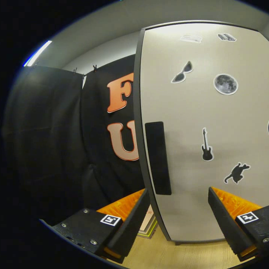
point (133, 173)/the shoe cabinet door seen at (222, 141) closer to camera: The shoe cabinet door seen at (222, 141)
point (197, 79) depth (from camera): 18.0 cm
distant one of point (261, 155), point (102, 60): Point (102, 60)
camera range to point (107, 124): 93.1 cm
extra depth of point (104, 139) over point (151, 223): 51.5 cm
